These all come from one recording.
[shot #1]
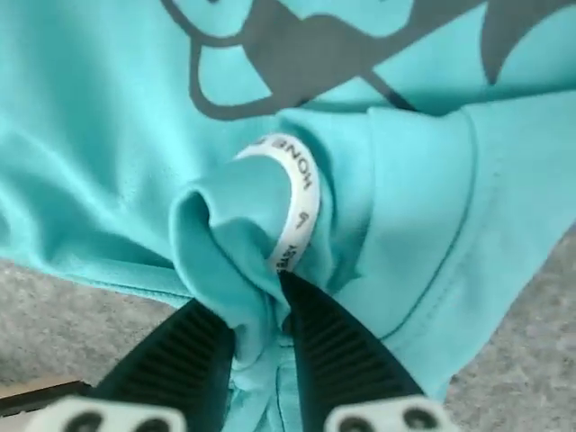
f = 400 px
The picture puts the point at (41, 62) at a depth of 105 mm.
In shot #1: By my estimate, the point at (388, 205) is 112 mm from the camera.
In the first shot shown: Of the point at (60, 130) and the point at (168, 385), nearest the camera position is the point at (168, 385).
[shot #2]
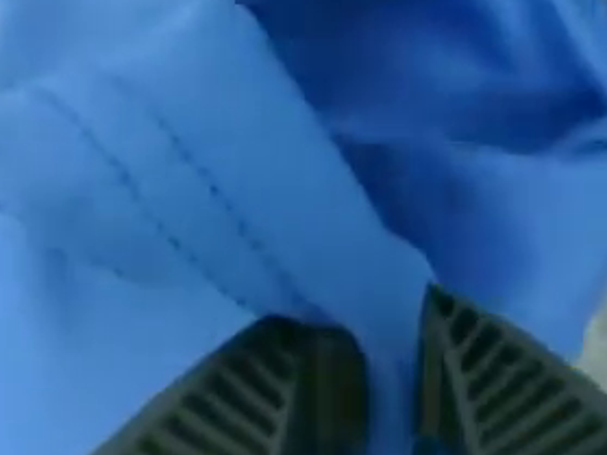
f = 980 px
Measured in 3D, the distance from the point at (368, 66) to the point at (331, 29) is 11 mm.
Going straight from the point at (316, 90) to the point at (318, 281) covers 80 mm.
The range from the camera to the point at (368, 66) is 198 mm.
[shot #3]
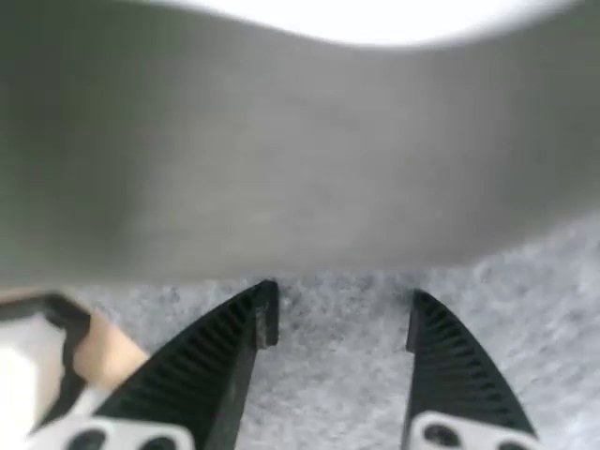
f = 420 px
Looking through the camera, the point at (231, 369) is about 93 mm away.
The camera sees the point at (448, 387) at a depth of 85 mm.
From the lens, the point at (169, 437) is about 74 mm away.
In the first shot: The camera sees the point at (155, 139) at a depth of 115 mm.
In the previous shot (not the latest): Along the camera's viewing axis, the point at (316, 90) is 199 mm out.
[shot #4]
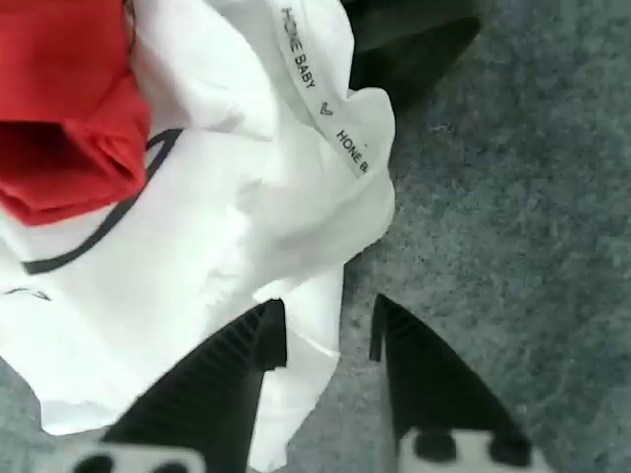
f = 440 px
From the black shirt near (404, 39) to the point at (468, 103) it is 41 mm.
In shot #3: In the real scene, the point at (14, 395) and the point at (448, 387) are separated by 110 mm, point to point.
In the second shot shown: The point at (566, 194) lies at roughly 172 mm from the camera.
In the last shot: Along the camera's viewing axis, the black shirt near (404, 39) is 153 mm out.
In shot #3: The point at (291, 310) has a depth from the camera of 131 mm.
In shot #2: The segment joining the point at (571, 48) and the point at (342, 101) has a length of 47 mm.
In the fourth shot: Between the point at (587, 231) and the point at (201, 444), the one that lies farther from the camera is the point at (587, 231).
